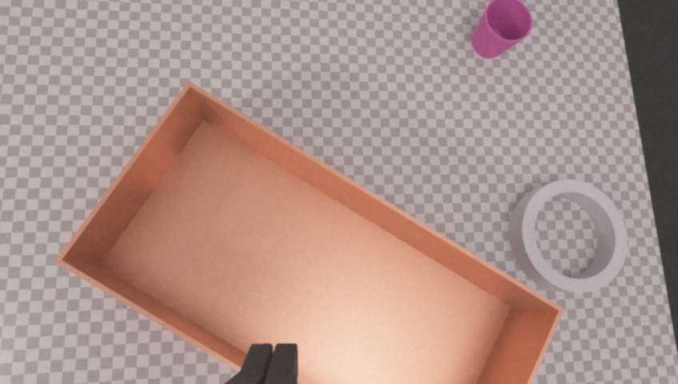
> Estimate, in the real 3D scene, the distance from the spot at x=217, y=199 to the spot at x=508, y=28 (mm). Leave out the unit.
316
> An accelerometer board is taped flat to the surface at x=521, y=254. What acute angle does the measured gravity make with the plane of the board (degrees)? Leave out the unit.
0
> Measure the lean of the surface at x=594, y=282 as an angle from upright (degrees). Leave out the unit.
90
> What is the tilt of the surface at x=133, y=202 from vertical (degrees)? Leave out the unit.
0
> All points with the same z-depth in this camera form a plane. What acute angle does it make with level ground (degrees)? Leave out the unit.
14
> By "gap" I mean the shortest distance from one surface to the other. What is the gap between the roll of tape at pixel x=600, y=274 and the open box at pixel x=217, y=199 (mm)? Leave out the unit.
29
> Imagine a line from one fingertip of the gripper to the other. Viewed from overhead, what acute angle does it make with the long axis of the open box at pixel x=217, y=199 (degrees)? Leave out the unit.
31
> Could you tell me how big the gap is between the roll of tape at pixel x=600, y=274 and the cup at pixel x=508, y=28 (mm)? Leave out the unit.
128
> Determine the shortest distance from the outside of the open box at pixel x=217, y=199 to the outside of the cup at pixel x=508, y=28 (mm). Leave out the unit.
190
